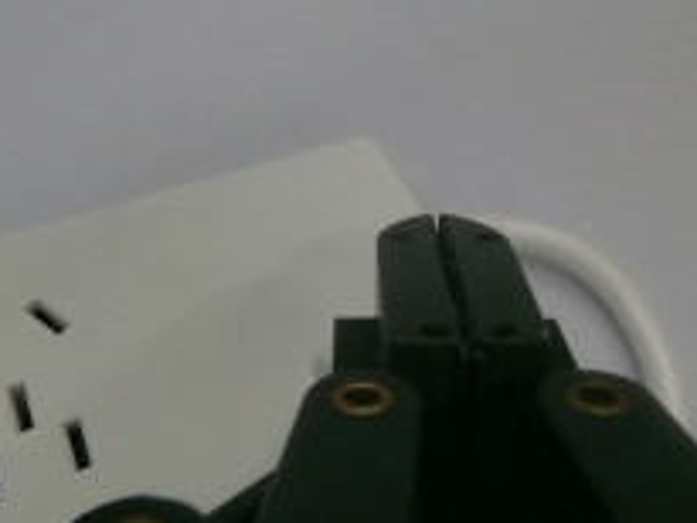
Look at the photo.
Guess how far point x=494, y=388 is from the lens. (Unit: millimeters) Close to 76 mm.
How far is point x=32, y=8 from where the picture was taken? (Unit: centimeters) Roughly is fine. 20 cm, roughly.
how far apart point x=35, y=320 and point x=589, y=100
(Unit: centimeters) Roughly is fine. ~15 cm
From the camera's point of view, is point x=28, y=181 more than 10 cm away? Yep.
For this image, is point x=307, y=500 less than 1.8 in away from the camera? Nope.
